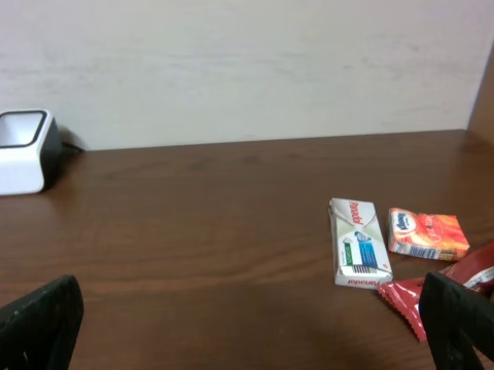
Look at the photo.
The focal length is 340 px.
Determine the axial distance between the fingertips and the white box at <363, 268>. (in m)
0.180m from the fingertips.
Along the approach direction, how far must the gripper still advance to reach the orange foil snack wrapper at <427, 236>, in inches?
Close to 8.8in.
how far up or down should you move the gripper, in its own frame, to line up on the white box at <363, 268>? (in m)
Move 0.131m down.
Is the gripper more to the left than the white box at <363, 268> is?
yep
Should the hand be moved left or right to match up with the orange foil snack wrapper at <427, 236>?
From what I can see, right.
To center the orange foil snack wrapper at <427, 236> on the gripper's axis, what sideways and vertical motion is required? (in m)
Move 0.188m right and 0.124m down.
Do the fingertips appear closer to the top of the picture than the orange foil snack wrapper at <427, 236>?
Nope.
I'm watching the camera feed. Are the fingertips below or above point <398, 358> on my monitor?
The fingertips appear above point <398, 358> in the shot.
